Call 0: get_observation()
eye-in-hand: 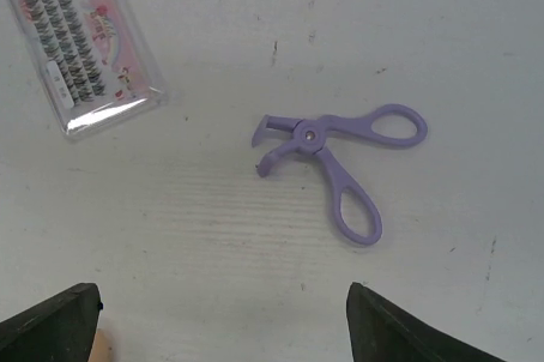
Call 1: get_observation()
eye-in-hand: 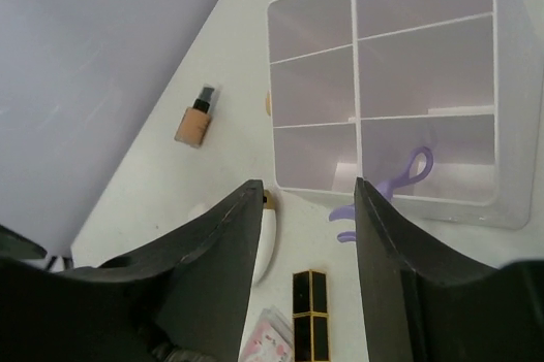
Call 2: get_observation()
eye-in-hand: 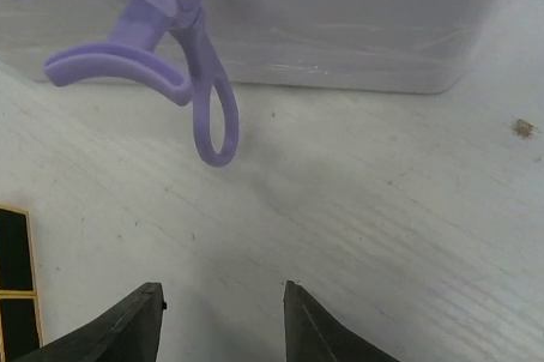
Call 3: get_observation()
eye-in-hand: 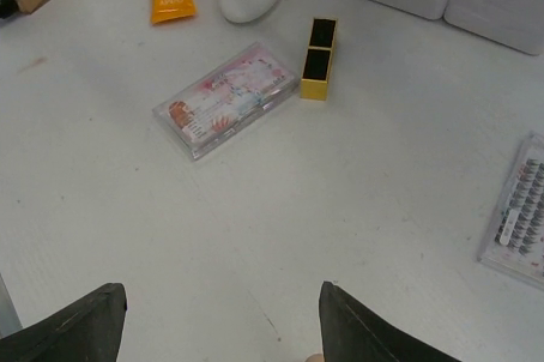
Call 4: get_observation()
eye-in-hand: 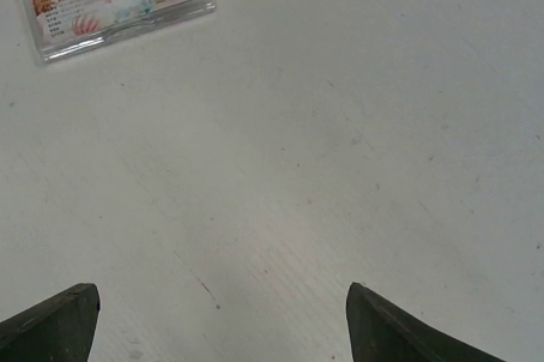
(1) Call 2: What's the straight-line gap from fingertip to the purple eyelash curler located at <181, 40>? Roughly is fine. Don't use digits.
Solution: eight centimetres
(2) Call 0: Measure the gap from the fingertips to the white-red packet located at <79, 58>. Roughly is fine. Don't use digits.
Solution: twenty centimetres
